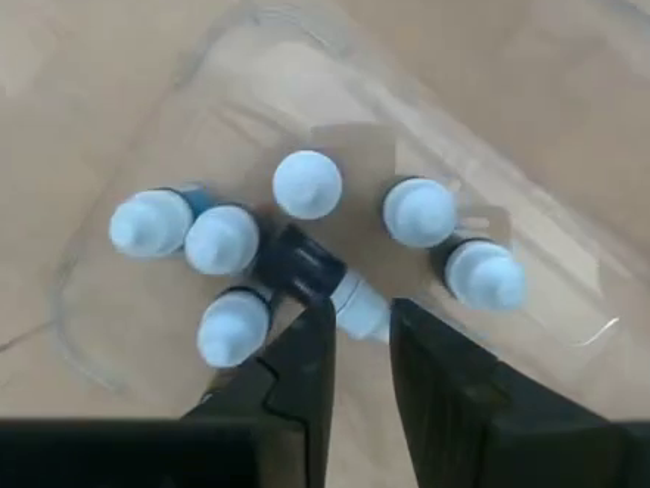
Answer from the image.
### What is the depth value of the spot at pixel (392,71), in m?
Its depth is about 0.147 m.

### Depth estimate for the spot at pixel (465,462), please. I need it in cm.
7.3 cm from the camera.

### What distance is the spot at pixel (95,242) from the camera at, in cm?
That's 16.2 cm.

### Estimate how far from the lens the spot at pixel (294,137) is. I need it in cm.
Depth: 15.2 cm.

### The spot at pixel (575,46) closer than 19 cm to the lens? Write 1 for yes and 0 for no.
1

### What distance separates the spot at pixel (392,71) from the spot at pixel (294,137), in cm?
Looks like 3.7 cm.

